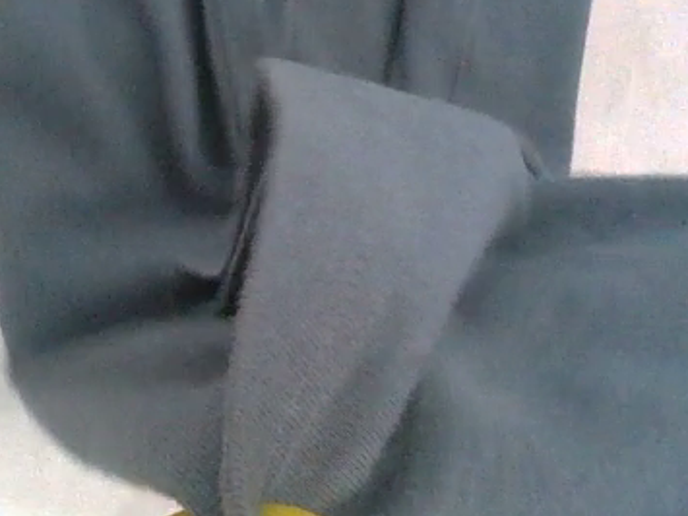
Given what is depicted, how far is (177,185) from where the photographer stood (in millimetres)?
225

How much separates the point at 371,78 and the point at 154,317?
0.366 ft

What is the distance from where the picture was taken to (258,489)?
0.087m

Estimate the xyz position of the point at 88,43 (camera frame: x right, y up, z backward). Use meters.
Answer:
(-0.071, 0.059, -0.203)

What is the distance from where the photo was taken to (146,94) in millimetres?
215

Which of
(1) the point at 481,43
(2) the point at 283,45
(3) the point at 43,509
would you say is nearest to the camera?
(3) the point at 43,509

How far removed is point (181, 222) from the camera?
22.4cm

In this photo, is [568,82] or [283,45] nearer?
[283,45]

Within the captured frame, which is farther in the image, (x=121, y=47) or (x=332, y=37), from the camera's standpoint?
(x=332, y=37)

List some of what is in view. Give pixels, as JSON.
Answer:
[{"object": "grey cloth", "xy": [361, 260]}]

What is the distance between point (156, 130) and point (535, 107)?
157 mm

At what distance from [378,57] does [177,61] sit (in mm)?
77

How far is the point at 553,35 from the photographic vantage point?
307 mm

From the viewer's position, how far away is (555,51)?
1.012ft

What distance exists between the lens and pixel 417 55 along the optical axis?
0.886 feet

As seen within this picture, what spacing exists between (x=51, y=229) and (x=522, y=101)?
0.613 ft

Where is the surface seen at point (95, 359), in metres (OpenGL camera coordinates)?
(-0.066, -0.027, -0.195)

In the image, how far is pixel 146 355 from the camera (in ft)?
0.642
